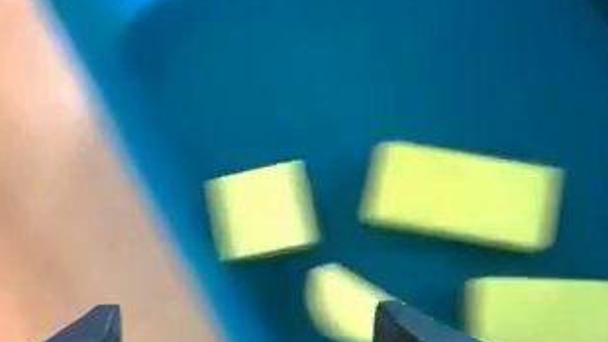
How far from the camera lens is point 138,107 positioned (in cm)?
26.5

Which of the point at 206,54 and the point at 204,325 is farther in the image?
the point at 206,54

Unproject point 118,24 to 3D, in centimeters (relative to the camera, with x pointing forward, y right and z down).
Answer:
(27.6, -8.2, -6.4)

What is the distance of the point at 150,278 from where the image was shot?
0.257 meters

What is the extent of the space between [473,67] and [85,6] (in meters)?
0.156

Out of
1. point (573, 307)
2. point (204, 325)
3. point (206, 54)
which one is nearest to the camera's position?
point (573, 307)

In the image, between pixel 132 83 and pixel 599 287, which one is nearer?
pixel 599 287

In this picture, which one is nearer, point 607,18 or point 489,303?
point 489,303

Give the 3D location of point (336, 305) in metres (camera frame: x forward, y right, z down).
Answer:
(0.226, 0.011, 0.047)

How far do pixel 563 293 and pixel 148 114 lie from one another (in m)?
0.172

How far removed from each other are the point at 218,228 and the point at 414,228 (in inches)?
2.98

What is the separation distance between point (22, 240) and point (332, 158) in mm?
138

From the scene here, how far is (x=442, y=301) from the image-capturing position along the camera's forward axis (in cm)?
25.0

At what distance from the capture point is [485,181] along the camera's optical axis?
241 millimetres

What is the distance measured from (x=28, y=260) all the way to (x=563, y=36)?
23.6 cm

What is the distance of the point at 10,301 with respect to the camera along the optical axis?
0.842ft

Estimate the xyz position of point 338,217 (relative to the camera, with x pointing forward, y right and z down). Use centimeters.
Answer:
(25.9, 1.3, 1.9)

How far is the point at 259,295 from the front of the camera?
25.3cm

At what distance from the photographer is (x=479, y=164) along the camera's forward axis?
0.795 ft

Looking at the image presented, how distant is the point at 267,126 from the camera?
267 mm

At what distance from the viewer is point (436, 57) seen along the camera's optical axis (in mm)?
271

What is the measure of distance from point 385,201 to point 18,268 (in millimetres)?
157

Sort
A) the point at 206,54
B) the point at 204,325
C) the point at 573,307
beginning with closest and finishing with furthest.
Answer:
the point at 573,307 → the point at 204,325 → the point at 206,54
